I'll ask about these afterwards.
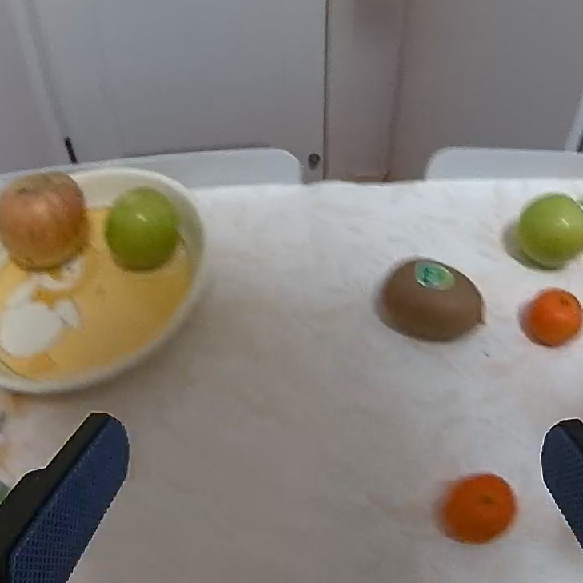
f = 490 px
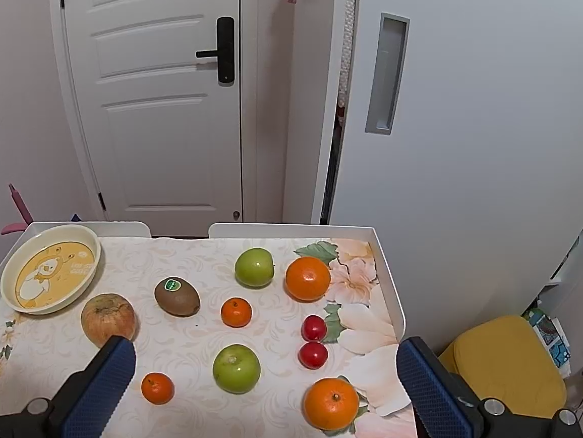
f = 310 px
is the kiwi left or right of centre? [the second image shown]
Left.
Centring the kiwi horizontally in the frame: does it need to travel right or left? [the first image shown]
Left.
